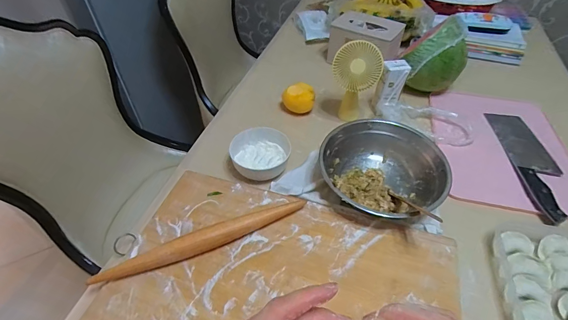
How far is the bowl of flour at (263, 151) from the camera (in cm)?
58.8
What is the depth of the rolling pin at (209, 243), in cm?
46.0
